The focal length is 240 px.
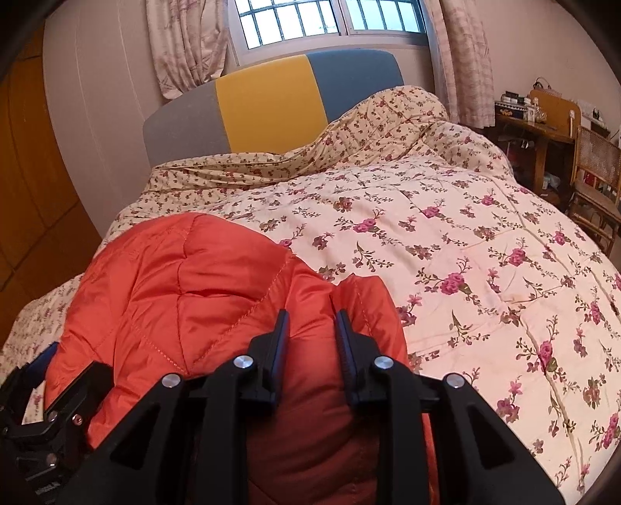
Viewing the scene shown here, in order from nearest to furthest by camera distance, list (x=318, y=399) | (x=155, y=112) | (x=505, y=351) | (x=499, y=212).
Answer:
(x=318, y=399) → (x=505, y=351) → (x=499, y=212) → (x=155, y=112)

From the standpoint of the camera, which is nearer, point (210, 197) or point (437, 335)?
point (437, 335)

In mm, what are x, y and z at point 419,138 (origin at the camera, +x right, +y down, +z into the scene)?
(412, -459, 749)

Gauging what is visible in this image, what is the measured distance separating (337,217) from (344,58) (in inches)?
34.69

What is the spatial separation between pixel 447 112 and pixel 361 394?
1327 millimetres

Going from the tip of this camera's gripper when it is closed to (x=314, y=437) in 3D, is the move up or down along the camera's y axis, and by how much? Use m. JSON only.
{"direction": "down", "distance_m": 0.032}

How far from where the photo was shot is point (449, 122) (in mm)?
649

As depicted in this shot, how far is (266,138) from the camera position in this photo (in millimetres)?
800

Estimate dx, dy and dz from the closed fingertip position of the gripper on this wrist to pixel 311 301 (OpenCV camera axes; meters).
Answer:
(0.000, -0.014, 0.003)

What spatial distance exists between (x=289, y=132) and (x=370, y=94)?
14.51 inches

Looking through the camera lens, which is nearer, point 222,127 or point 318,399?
point 318,399

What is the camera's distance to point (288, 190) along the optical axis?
555 millimetres

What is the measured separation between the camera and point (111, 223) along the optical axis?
1.286 metres

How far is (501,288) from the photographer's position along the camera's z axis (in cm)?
16.2

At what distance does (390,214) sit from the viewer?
0.274 meters

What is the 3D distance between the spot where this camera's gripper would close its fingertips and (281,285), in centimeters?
2.9

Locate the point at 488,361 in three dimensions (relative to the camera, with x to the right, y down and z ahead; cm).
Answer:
(12.5, 7.0, 12.2)

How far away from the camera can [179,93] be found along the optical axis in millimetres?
812

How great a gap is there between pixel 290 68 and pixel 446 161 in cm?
67.9

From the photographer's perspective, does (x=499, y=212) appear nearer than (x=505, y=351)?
No

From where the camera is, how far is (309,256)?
0.817 feet

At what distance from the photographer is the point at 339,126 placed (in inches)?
30.36

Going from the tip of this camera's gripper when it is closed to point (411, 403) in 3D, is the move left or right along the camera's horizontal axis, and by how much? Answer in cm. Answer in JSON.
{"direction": "right", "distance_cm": 2.8}

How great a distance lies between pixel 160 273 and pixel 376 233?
0.213m

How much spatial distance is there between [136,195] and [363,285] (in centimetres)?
162.5

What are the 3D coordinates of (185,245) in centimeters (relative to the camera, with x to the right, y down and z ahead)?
(-7.1, -0.9, 12.4)

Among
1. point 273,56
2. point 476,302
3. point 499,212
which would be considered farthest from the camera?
point 273,56
